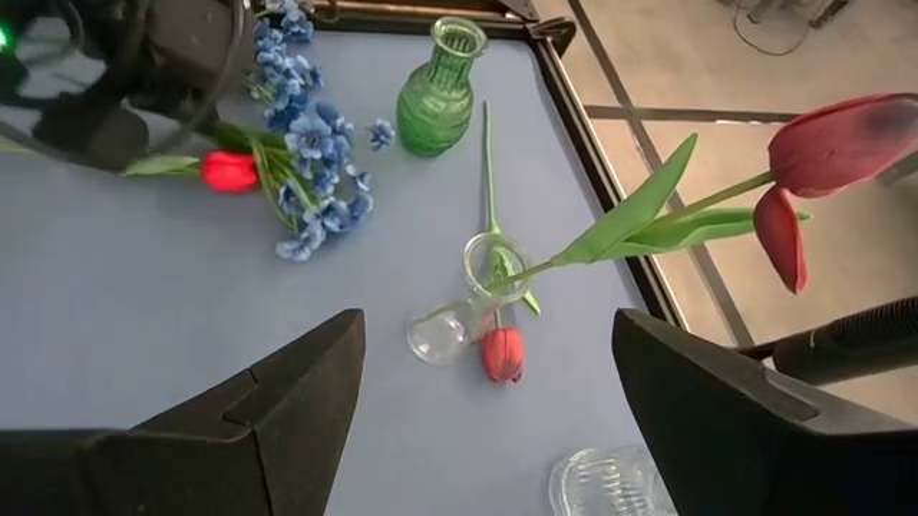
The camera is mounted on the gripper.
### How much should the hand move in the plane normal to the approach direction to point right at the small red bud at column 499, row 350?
Right: 1.0 in; down: 6.2 in.

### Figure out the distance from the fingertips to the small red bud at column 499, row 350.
11.4 in.

